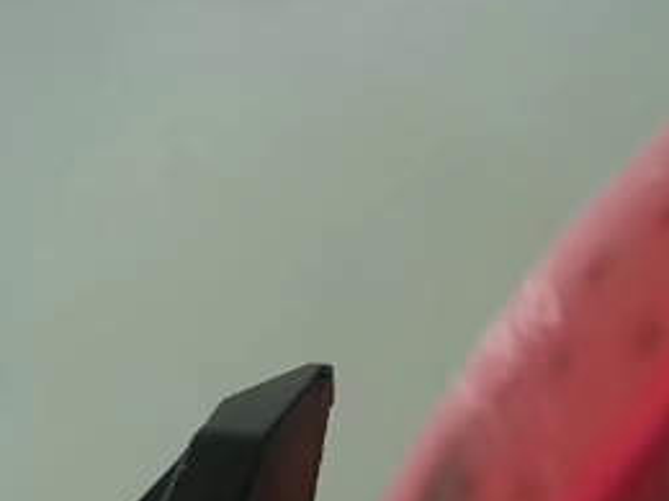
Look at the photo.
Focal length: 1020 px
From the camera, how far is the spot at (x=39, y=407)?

Roughly 0.200 metres.

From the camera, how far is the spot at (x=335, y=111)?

Roughly 0.179 metres.

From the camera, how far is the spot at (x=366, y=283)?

Roughly 0.177 metres.

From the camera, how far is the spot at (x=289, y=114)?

Roughly 0.182 metres.

